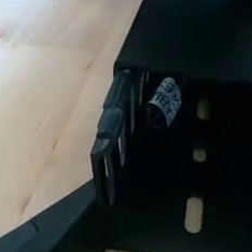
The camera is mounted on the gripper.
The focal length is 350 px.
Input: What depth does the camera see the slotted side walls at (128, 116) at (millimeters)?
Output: 90 millimeters.
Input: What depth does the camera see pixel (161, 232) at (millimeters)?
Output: 101 millimeters.
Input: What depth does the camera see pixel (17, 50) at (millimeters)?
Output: 186 millimeters.
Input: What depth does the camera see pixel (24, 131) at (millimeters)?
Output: 140 millimeters.
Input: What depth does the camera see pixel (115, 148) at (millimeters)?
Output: 83 millimeters.
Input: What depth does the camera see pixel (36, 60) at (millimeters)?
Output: 177 millimeters.
